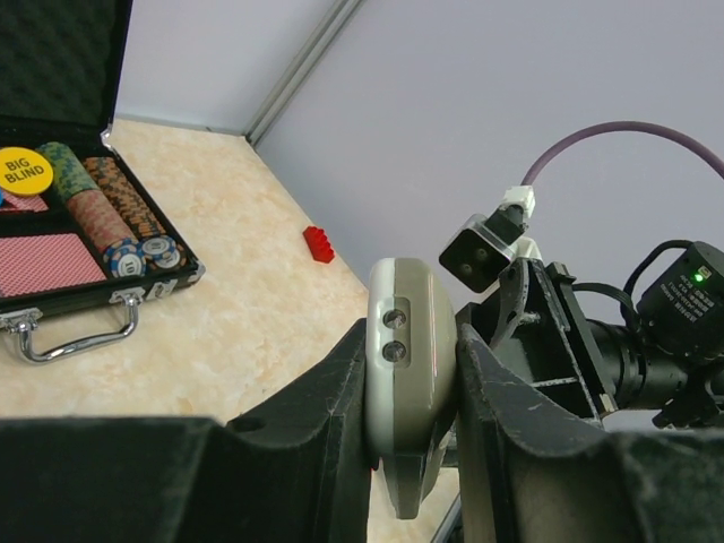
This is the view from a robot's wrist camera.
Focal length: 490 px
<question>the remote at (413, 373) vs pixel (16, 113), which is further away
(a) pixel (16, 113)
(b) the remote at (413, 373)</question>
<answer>(a) pixel (16, 113)</answer>
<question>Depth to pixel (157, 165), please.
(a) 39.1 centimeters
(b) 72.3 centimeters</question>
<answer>(b) 72.3 centimeters</answer>
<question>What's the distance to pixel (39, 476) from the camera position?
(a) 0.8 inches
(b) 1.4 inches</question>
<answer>(b) 1.4 inches</answer>
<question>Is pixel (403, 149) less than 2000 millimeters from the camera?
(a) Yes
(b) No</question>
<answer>(a) Yes</answer>
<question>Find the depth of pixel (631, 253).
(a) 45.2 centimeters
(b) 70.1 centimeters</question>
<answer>(b) 70.1 centimeters</answer>
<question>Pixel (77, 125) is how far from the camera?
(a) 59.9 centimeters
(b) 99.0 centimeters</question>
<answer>(a) 59.9 centimeters</answer>
